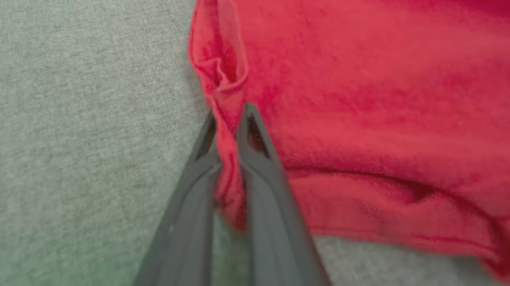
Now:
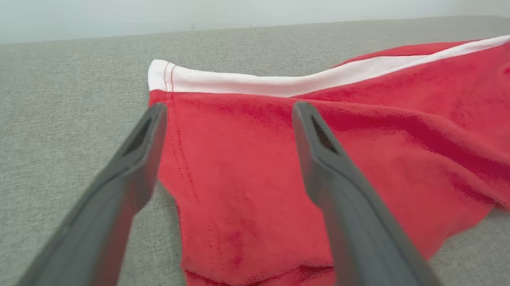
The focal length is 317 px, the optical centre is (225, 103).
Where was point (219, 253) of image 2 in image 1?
moved
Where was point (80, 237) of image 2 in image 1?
on the gripper
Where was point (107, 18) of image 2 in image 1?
out of view
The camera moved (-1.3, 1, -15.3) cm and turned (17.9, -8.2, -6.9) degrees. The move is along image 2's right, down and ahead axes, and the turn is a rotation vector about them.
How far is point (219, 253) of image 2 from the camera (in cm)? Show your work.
Match in image 1: it moved, so can't triangulate
Depth by eye ~ 13.3 cm
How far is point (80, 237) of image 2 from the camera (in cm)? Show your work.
Match in image 1: it moves with the camera, so can't triangulate
Depth by eye ~ 6.3 cm
